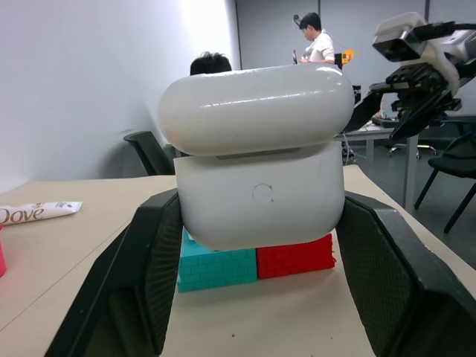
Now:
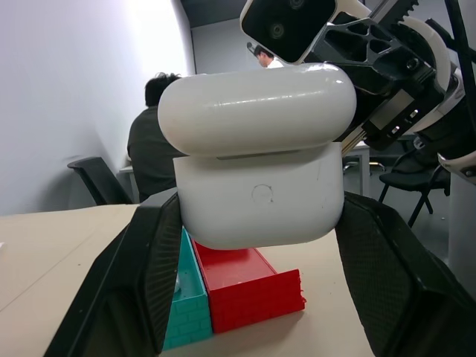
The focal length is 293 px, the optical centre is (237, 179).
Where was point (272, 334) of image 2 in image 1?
[306, 283]
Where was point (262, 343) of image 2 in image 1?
[298, 289]
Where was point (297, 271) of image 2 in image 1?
[331, 234]
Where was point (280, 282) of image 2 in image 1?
[315, 243]
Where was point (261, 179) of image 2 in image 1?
moved
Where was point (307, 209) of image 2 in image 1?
moved
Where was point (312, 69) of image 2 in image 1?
moved
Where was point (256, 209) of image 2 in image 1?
moved
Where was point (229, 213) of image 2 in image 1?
moved
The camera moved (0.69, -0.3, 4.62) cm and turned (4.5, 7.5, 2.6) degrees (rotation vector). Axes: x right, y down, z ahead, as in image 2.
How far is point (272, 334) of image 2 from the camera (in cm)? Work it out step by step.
Match in image 1: (306, 283)
Lens distortion: small
Without the rotation = (306, 283) rotated by (-4.5, -7.5, -2.6) degrees = (273, 304)
Shift in y = 304 - 334 = -30 px
Pixels from centre = 304 - 179 = 125 px
Depth = (focal length * move down - pixels from centre * move ahead) / shift = (293 * (-0.3) - 125 * 4.62) / (-30) = (-87.9 - 577.5) / (-30) = -665.4 / (-30) = 22.2 cm
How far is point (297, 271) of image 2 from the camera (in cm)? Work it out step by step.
Match in image 1: (331, 234)
Lens distortion: small
Without the rotation = (331, 234) rotated by (-4.5, -7.5, -2.6) degrees = (294, 253)
Shift in y = 253 - 271 = -18 px
Pixels from centre = 253 - 179 = 74 px
Depth = (focal length * move down - pixels from centre * move ahead) / shift = (293 * (-0.3) - 74 * 4.62) / (-18) = (-87.9 - 341.88) / (-18) = -429.78 / (-18) = 23.9 cm
